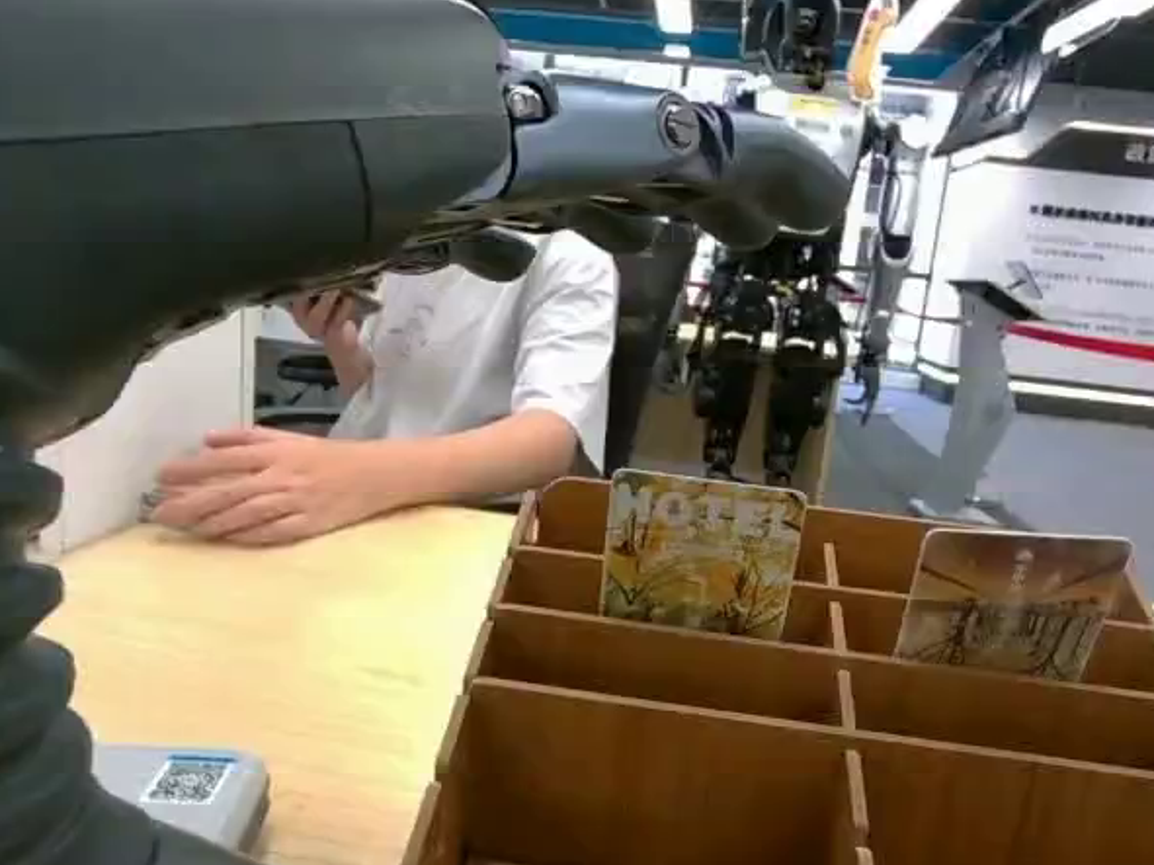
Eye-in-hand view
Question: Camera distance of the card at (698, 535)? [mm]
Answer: 243 mm

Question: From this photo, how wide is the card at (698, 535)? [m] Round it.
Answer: 0.05 m

